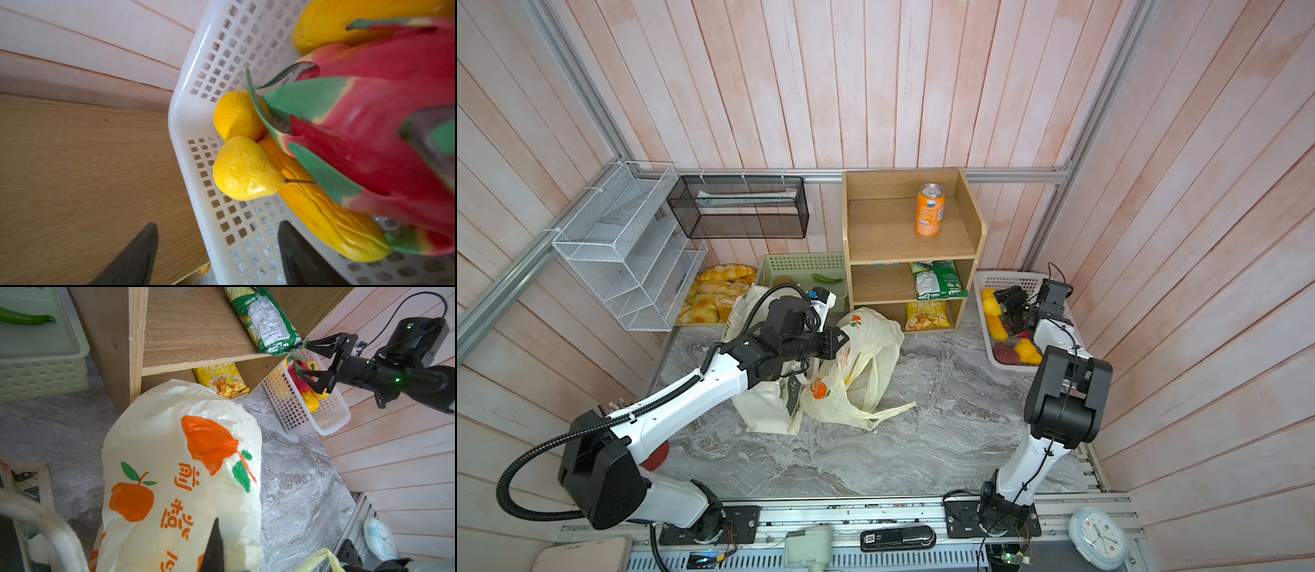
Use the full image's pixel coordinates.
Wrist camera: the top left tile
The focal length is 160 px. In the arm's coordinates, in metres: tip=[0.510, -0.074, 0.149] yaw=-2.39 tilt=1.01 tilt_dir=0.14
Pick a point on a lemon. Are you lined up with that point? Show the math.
Lemon: pixel (236, 115)
Where the gripper would land if lowered vertically: (288, 200)
Gap right in the image ≈ -0.036 m
Gap up in the image ≈ 0.076 m
Image right, in the arm's axes = (cos(yaw), sin(yaw)) = (cos(-2.39), sin(-2.39)) = (-0.731, -0.683)
Image up, in the arm's axes = (-sin(yaw), cos(yaw)) = (0.683, -0.731)
Move = gap right × image right + gap up × image up = -0.036 × (-0.731, -0.683) + 0.076 × (0.683, -0.731) = (0.078, -0.031) m
Goal = tip + move = (0.510, -0.074) + (0.078, -0.031) = (0.588, -0.105) m
Distance to move = √(0.078² + (-0.031)²) = 0.084 m
Lined up (within 0.02 m)? 0.084 ≥ 0.02, so no
